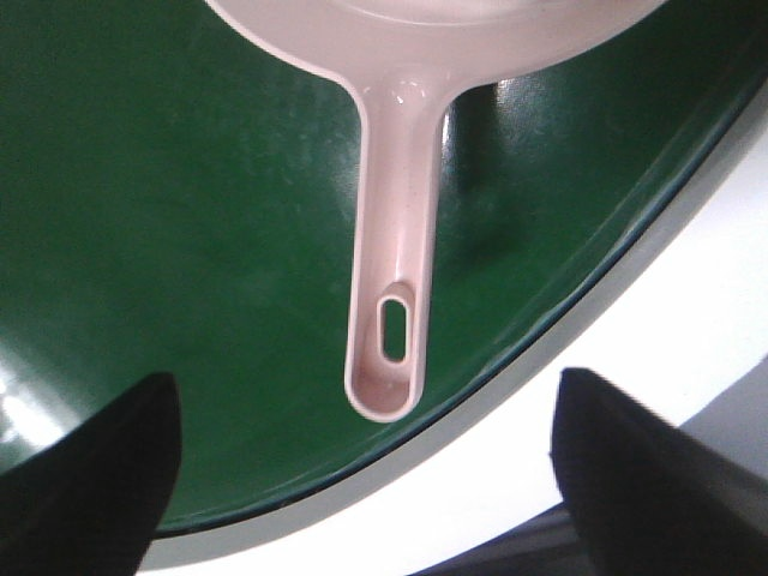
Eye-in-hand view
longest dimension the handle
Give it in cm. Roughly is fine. Roughly 13 cm
